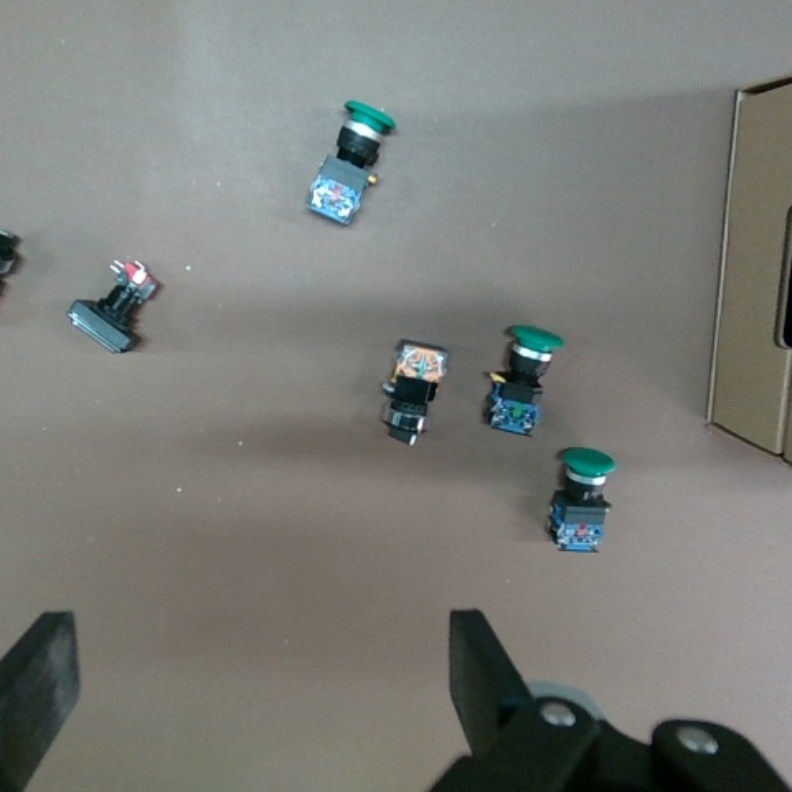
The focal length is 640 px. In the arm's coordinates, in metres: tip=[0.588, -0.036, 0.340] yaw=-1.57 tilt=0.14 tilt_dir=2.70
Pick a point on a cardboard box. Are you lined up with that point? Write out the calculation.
Cardboard box: at (773, 266)
Spot straight below the gripper: (310, 369)
Gap right in the picture ≈ 0.303 m
Gap up in the picture ≈ 0.081 m
Picture right, in the arm's axes = (cos(yaw), sin(yaw)) = (cos(-1.57), sin(-1.57)) = (0.001, -1.000)
Picture up, in the arm's axes = (-sin(yaw), cos(yaw)) = (1.000, 0.001)
Move = gap right × picture right + gap up × picture up = 0.303 × (0.001, -1.000) + 0.081 × (1.000, 0.001) = (0.081, -0.303) m
New position = tip + move = (0.588, -0.036) + (0.081, -0.303) = (0.669, -0.339) m
Length of the move = √(0.081² + (-0.303)²) = 0.314 m
Lined up (within 0.02 m)? 0.314 ≥ 0.02, so no
